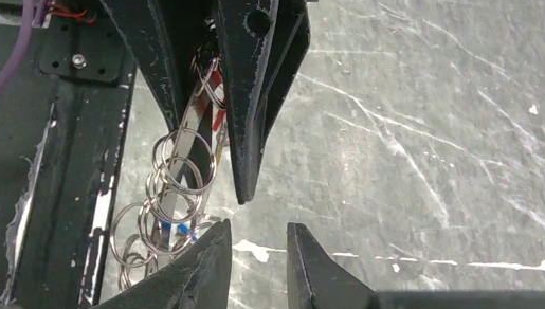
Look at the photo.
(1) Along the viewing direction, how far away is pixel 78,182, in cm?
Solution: about 39.1 centimetres
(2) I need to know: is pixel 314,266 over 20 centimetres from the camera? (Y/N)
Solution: N
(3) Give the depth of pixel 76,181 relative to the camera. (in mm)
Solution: about 391 millimetres
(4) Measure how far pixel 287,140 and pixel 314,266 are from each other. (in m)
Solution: about 0.345 metres
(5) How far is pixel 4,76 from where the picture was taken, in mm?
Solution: about 398 millimetres
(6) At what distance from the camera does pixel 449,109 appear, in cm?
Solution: about 49.4 centimetres
